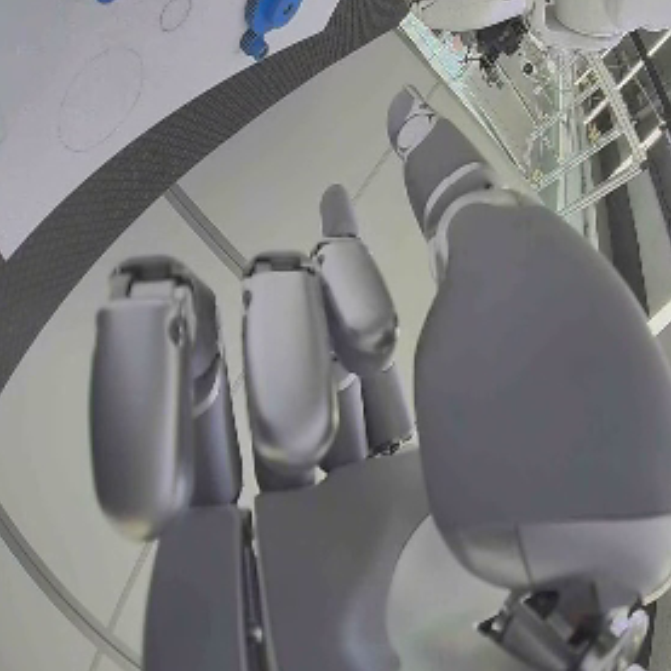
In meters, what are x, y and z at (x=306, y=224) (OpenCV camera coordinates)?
(-0.118, -0.334, 1.232)

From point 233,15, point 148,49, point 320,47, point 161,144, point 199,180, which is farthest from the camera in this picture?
point 199,180

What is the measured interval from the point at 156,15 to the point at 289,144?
1.104 meters

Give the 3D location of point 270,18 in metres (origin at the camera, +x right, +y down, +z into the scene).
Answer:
(-0.069, -0.207, 0.224)

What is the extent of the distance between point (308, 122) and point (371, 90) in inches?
11.98

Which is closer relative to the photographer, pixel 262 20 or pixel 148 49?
pixel 148 49

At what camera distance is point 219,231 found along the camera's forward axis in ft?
3.627

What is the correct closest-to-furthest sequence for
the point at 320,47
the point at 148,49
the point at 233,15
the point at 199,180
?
the point at 148,49 → the point at 233,15 → the point at 320,47 → the point at 199,180

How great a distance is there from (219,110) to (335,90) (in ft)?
3.403

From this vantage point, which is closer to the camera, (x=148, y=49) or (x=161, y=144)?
(x=148, y=49)

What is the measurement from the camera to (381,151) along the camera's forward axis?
1.275 m

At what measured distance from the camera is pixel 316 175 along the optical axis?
48.02 inches

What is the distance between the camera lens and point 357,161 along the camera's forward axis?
1.261 metres

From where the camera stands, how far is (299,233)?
1227 millimetres

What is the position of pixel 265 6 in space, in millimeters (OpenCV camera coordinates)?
(-71, -207, 212)

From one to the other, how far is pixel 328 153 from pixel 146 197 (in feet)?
3.354

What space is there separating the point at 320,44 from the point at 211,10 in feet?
0.938

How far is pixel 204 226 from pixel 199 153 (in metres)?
0.761

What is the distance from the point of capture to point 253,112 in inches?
16.25

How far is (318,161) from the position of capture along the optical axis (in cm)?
121.4

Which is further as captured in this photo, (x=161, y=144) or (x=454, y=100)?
(x=454, y=100)

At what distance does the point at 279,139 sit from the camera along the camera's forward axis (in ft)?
3.777

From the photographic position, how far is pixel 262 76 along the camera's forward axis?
35.2 cm
